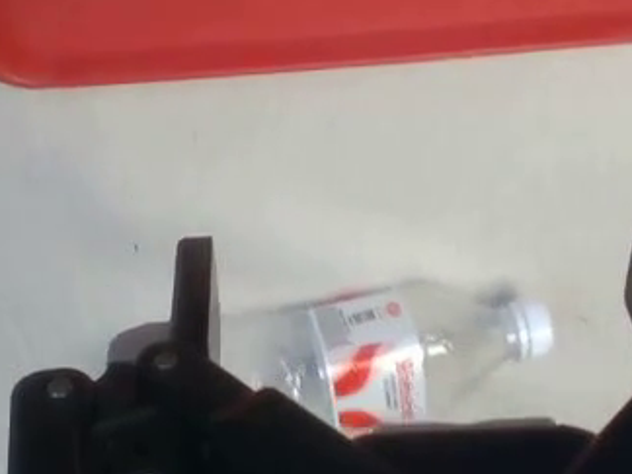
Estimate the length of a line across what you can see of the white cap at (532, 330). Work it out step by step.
Real size: about 2.9 cm
Edge pixels: (527, 299), (536, 355)
Apparent size = sqrt((536 - 527)^2 + (355 - 299)^2) = 57 px
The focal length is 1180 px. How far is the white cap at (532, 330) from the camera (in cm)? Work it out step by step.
Depth = focal length * real size / apparent size = 1180 * 2.9 / 57 = 60.0 cm
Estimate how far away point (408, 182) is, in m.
0.586
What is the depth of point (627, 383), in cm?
70.5
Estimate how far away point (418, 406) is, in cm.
60.5
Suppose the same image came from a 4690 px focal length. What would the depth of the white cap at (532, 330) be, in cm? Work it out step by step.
Depth = focal length * real size / apparent size = 4690 * 2.9 / 57 = 238.6 cm
